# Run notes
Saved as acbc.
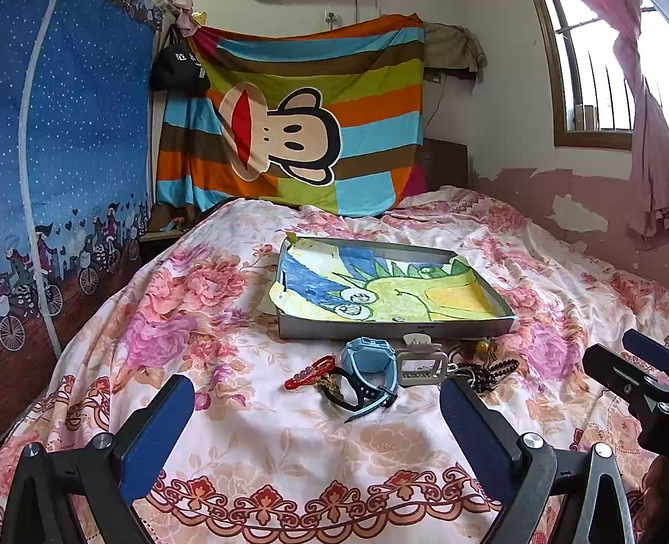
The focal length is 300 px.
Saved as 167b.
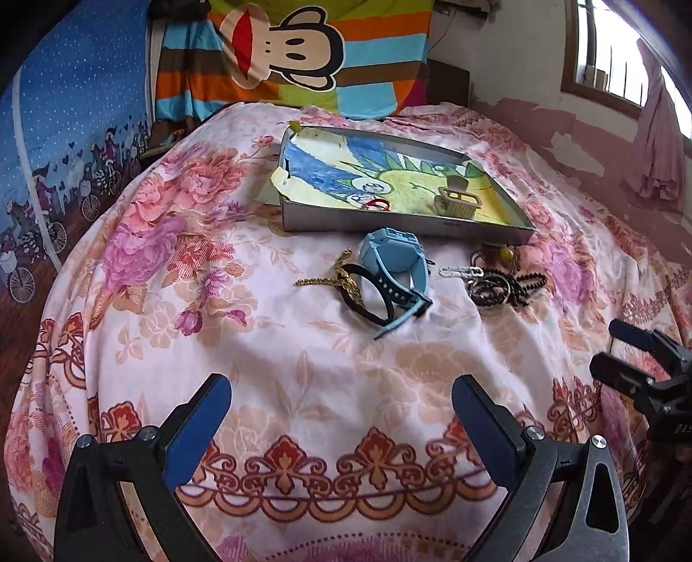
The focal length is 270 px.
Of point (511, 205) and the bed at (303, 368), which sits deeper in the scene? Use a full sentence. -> From the camera's viewpoint, the farther of point (511, 205) and the bed at (303, 368) is point (511, 205).
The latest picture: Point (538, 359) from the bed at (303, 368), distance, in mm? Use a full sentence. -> The bed at (303, 368) lies at a distance from point (538, 359) of about 165mm.
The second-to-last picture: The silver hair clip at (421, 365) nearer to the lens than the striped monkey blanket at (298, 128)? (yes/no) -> Yes.
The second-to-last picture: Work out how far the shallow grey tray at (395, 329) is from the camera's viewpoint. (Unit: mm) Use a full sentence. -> The z-distance from the camera to the shallow grey tray at (395, 329) is 351mm.
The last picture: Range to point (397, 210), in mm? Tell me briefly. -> The distance from the camera to point (397, 210) is 306mm.
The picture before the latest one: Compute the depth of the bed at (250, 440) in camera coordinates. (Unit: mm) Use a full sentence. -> Looking through the camera, the bed at (250, 440) is about 199mm away.
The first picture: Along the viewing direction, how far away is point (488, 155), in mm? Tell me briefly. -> The estimated depth of point (488, 155) from the camera is 1719mm.
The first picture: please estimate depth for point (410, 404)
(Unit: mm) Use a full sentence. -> From the look of it, point (410, 404) is 258mm from the camera.
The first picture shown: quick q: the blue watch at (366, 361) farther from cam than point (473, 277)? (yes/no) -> No.
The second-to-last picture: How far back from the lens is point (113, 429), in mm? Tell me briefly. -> Along the camera's viewing axis, point (113, 429) is 160mm out.
